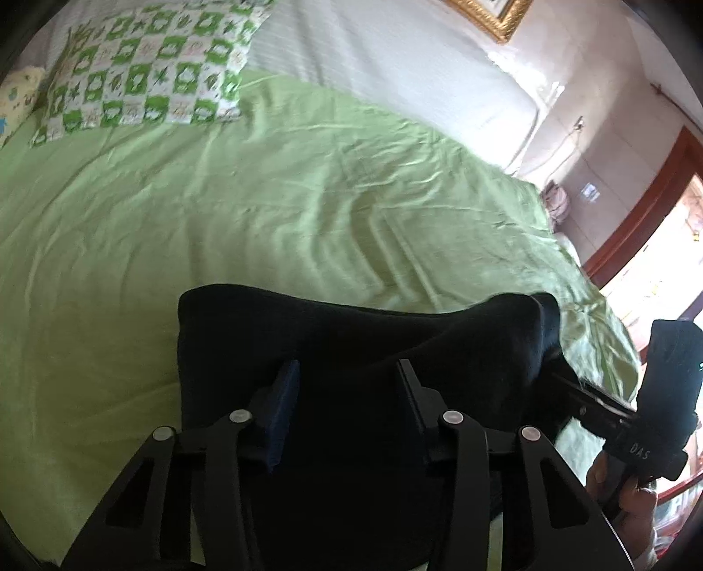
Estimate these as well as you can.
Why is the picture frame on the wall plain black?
It isn't black; the picture frame is gold-coloured.
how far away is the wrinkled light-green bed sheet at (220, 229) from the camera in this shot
Close to 7.9 inches.
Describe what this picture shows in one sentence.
A black piece of fabric lies on a bed with a light-green sheet, with black grippers in front of it, a patterned pillow at the far left and a wood-framed opening on the right.
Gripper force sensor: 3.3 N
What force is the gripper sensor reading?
The gripper force sensor reads 3.3 N.
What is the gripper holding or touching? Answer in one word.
Fabric
